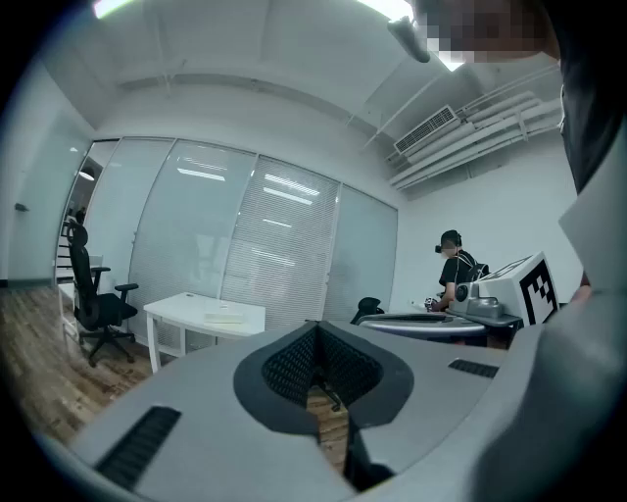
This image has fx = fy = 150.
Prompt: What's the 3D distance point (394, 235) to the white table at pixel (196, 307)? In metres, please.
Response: 2.44 m.

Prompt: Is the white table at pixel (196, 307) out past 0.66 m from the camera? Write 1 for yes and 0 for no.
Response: 1

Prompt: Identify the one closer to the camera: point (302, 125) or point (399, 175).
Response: Point (302, 125).

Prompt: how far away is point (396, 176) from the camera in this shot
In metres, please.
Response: 1.97 m.

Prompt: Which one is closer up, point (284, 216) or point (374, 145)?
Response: Point (284, 216).

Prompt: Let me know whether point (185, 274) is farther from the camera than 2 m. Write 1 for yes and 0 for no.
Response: 0

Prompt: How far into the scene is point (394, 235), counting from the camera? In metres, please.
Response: 2.04 m.

